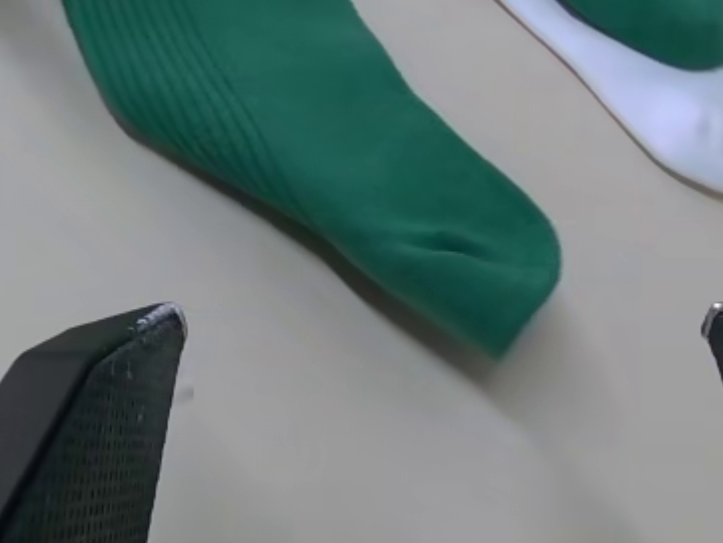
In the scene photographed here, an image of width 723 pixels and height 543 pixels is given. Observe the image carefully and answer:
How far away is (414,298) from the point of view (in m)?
0.173

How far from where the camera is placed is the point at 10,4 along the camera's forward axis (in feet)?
0.712

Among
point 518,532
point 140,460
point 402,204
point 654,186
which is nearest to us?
point 140,460

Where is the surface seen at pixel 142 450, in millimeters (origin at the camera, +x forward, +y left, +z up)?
(89, 24, -20)

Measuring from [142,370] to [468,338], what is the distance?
96 millimetres

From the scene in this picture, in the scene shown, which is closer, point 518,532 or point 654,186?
point 518,532

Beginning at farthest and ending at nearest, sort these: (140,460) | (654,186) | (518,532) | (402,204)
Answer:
(654,186) > (402,204) > (518,532) > (140,460)

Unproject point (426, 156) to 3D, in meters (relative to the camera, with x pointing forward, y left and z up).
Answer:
(0.197, -0.016, 0.029)

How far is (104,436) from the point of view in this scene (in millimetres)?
76

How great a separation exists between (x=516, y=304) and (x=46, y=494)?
0.401 ft

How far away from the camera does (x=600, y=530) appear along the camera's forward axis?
15.3 cm

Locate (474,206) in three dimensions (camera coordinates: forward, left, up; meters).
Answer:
(0.190, -0.028, 0.016)

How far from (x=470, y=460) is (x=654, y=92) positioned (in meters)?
0.141

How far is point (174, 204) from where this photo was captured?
0.617 feet

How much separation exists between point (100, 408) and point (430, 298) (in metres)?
0.104

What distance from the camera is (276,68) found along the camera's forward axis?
0.209 m

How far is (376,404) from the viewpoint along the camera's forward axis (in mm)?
166

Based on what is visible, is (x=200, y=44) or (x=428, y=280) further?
(x=200, y=44)

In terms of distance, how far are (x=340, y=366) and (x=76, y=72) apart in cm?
10.8

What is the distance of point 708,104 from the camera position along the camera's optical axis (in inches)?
9.39

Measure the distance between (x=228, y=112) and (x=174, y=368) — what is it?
10.8 cm

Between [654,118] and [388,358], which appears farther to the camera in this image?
[654,118]

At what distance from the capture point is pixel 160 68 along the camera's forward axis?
20.5cm
